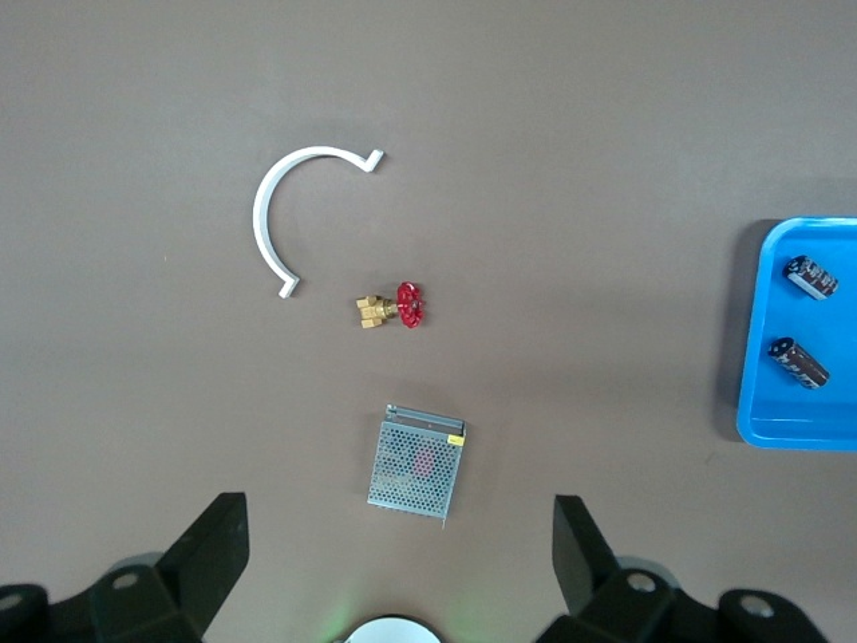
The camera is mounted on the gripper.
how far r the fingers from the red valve approximately 42.2 cm
